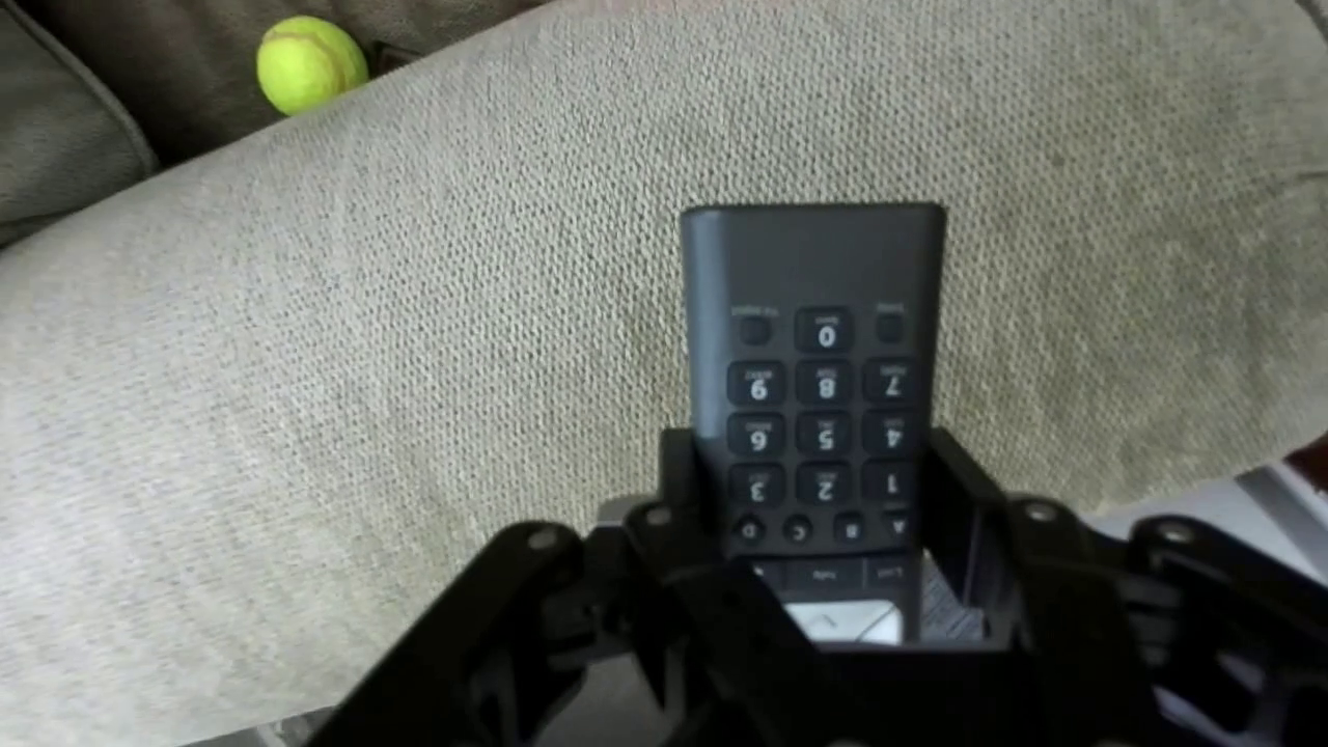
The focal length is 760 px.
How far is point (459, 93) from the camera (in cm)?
29.3
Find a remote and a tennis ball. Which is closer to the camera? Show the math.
Remote: pixel (813, 276), depth ≈ 14.1 cm
Tennis ball: pixel (311, 58), depth ≈ 44.2 cm
Compare the depths: 14.1 < 44.2
Answer: remote
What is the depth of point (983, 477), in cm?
14.2
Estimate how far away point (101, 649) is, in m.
0.31
